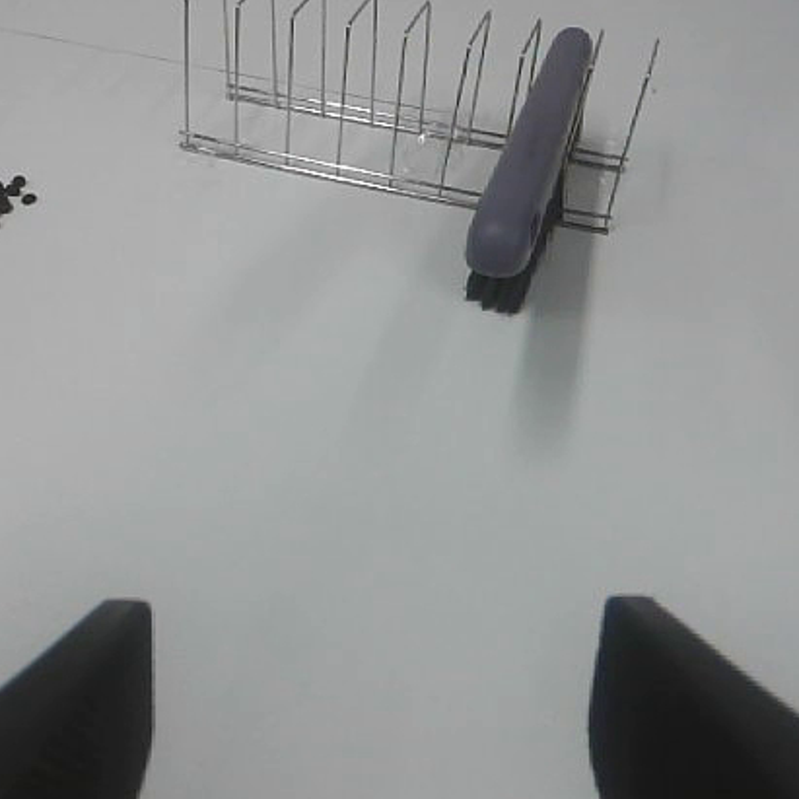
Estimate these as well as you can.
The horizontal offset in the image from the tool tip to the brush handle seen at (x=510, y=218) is 6 cm to the right.
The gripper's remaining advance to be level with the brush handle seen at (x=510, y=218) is 31 cm.
